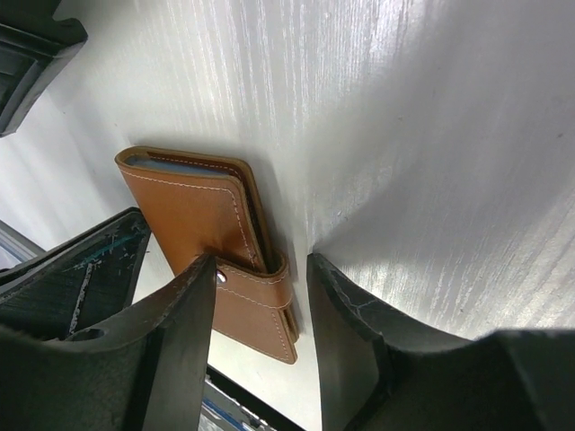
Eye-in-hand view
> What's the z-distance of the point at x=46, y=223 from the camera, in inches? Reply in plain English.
From the look of it, the point at x=46, y=223 is 14 in from the camera.
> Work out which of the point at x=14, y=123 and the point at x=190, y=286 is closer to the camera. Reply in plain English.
Comparing the point at x=14, y=123 with the point at x=190, y=286, the nearer to the camera is the point at x=190, y=286.
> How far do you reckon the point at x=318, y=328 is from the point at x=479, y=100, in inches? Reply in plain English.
The point at x=318, y=328 and the point at x=479, y=100 are 3 in apart.
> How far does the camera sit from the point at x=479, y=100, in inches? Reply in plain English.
The depth of the point at x=479, y=100 is 3 in.
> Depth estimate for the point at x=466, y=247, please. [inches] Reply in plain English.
In this image, the depth of the point at x=466, y=247 is roughly 4 in.
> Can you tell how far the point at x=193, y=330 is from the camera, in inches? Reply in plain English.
The camera is separated from the point at x=193, y=330 by 4 in.
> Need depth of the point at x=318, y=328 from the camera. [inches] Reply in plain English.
Seen from the camera, the point at x=318, y=328 lies at a depth of 5 in.
